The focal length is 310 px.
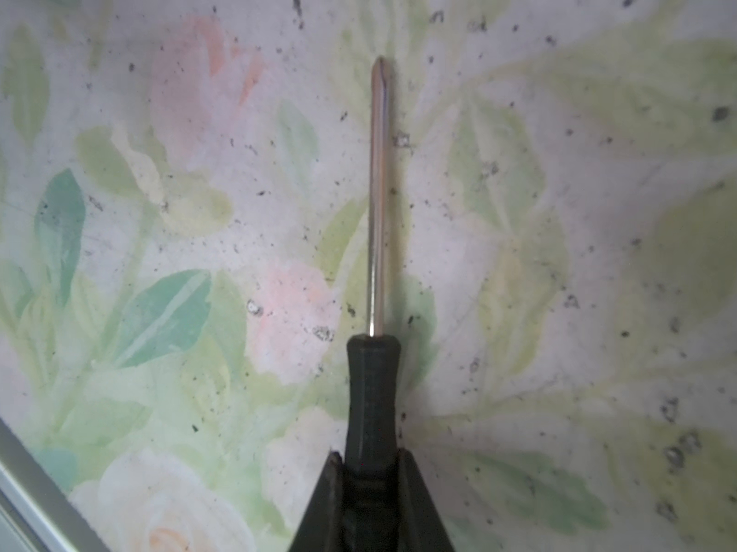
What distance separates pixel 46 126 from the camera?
119 mm

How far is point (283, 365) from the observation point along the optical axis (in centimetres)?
10.6

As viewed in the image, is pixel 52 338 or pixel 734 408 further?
pixel 52 338

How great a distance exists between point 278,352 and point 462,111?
0.092 m

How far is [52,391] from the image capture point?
128mm

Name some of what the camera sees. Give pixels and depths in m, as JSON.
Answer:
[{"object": "screwdriver", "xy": [372, 396], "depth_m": 0.083}]

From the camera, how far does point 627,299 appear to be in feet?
0.277

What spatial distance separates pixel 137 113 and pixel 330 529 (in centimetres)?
13.4

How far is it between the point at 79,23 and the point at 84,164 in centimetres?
4.4

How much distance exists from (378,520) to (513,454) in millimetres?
51

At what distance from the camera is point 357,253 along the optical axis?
99 millimetres

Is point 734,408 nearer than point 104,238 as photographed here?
Yes

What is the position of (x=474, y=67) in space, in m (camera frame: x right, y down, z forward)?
(0.030, -0.054, 0.089)

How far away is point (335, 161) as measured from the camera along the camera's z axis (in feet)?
0.323

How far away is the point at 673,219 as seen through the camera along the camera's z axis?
0.267 ft

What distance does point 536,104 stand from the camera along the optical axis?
8.6cm

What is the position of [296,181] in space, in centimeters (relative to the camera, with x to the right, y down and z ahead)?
(-2.3, -2.8, 10.1)
